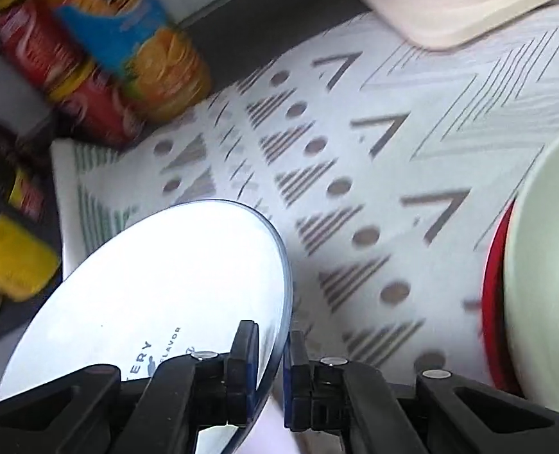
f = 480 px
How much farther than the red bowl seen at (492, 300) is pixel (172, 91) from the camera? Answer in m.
Estimated 0.252 m.

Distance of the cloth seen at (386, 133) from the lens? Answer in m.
The depth is 0.335 m.

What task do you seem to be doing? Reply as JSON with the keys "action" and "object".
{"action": "gripping or moving", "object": "white dish with a dark rim"}

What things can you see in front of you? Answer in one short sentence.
I can see a white dish with a dark rim, a red dish with a pale inside, part of a cream object, some colorful printed items and a patterned cloth, with my black gripper at the bottom.

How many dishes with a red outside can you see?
Just one

